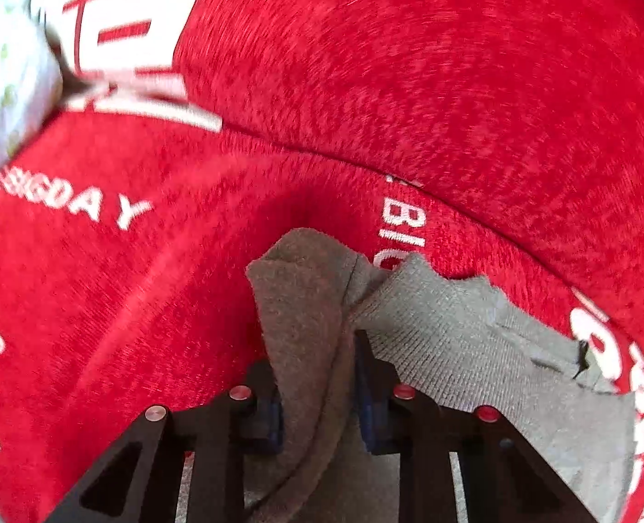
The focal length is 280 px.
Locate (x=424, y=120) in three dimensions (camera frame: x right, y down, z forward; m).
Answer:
(0.063, -0.087, 0.151)

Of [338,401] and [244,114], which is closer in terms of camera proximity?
[338,401]

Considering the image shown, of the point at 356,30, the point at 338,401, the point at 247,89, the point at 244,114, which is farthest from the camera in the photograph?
the point at 244,114

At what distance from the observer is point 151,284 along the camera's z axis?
155 mm

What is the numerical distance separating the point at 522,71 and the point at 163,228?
24.8cm

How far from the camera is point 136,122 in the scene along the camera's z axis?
0.21m

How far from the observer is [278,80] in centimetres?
16.3

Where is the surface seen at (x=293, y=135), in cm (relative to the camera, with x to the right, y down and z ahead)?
(-2.3, -10.1, 21.0)

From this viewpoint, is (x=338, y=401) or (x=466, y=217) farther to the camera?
(x=466, y=217)

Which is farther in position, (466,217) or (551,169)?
(466,217)

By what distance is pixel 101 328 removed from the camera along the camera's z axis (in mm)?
134

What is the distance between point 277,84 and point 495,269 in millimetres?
209

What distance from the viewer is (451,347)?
132 mm

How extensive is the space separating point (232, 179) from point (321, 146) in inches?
2.89

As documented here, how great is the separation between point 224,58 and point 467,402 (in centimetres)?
26.2

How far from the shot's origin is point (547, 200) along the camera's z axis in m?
0.14

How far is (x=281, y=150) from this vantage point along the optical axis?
0.23 meters

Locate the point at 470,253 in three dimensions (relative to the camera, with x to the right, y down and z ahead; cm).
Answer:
(11.2, -0.6, 19.2)

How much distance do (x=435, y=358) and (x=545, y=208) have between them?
0.13 meters

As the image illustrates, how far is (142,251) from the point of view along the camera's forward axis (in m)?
0.17

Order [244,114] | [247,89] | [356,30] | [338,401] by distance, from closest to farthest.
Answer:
[338,401]
[356,30]
[247,89]
[244,114]

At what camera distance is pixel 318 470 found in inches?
3.15

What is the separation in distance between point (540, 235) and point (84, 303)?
0.34 m
